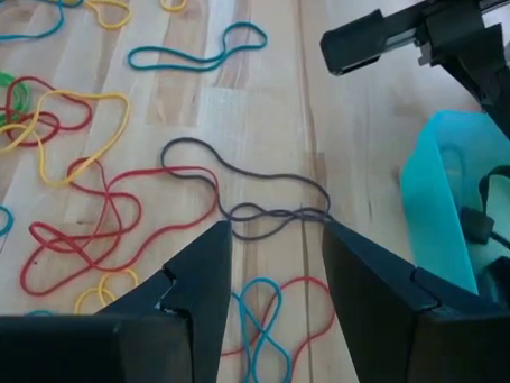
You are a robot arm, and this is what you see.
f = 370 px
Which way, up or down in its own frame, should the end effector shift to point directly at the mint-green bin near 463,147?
down
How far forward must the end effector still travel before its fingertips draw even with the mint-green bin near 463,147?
approximately 7.2 inches
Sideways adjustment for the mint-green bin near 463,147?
6.2 inches to the right
